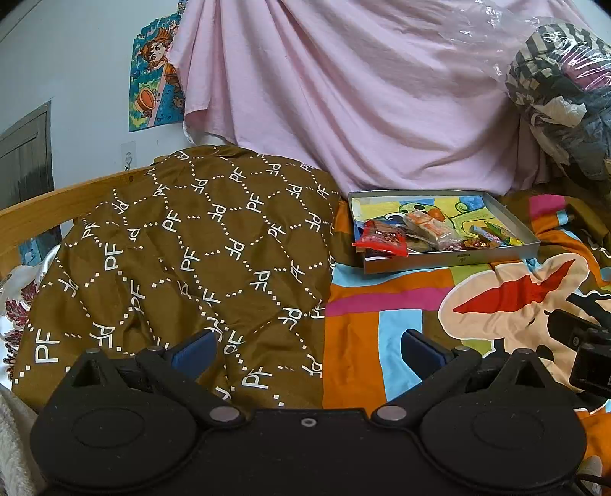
(1) What's the distance to point x=372, y=300 from the camera position? In cm, please.
Solution: Along the camera's viewing axis, point x=372, y=300 is 39.7 cm out.
(2) What's the distance to point x=339, y=204 from the camera position? In cm, please.
Solution: Along the camera's viewing axis, point x=339, y=204 is 58.6 cm out.
(3) What's the distance to point x=134, y=380 from the camera position? In cm, please.
Solution: Along the camera's viewing axis, point x=134, y=380 is 7.9 cm out.
(4) What's the distance to point x=178, y=177 from the camera position? In cm, please.
Solution: Along the camera's viewing axis, point x=178, y=177 is 43.9 cm out.
